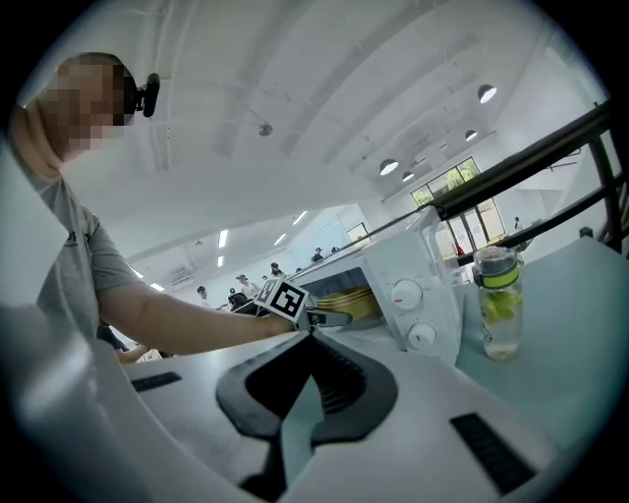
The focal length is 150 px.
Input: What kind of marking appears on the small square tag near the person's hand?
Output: A black-and-white fiducial marker pattern
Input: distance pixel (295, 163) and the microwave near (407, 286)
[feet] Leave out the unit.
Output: 13.1
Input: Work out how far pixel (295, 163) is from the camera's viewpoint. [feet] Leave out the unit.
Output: 11.0
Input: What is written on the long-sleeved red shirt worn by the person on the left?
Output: The person on the left is wearing a grey short-sleeved shirt, not a long-sleeved red one.
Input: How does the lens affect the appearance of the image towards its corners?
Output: Fisheye distortion with dark, rounded corners
